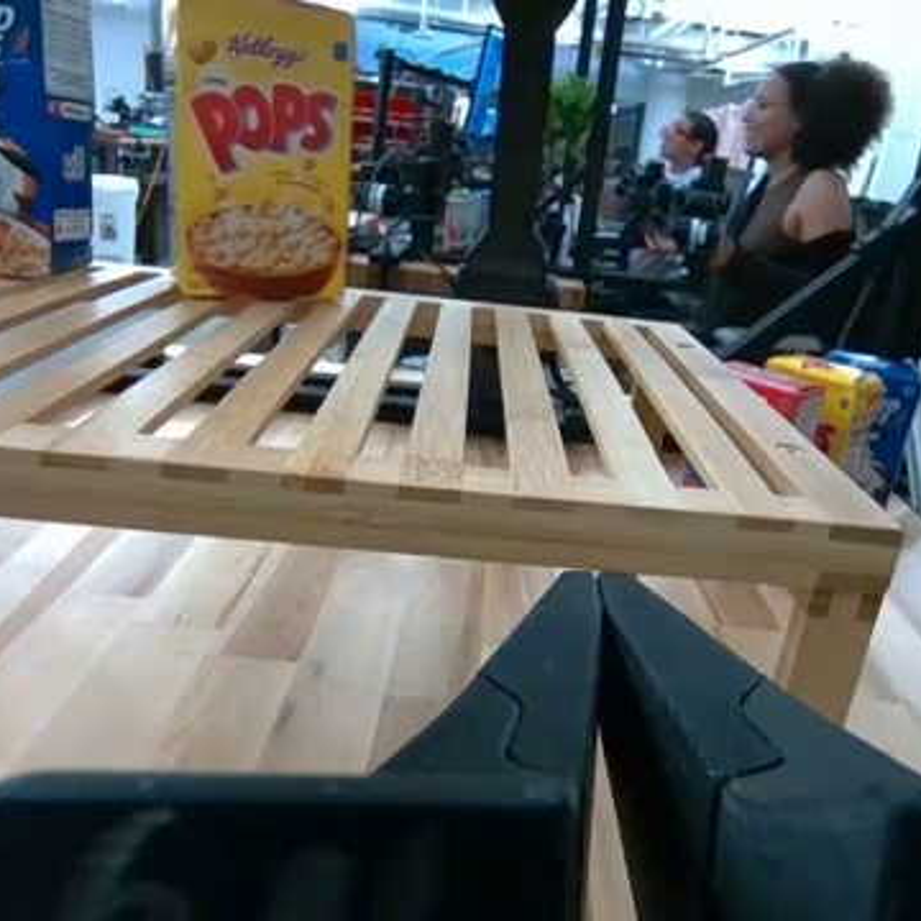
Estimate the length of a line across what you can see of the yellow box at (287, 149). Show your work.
Real span ≈ 6.9 cm
Edge pixels: (177, 147), (348, 151)
Span in the image = √((348 − 177)² + (151 − 147)²) = 171 px
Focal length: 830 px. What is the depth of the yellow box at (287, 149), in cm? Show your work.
Depth = focal length × real span / span in the image = 830 × 6.9 / 171 = 33.5 cm
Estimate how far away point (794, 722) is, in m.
0.066
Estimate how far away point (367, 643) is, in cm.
42.6
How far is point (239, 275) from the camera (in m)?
0.360
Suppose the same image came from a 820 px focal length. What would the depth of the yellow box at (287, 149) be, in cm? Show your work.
Depth = focal length × real span / span in the image = 820 × 6.9 / 171 = 33.1 cm
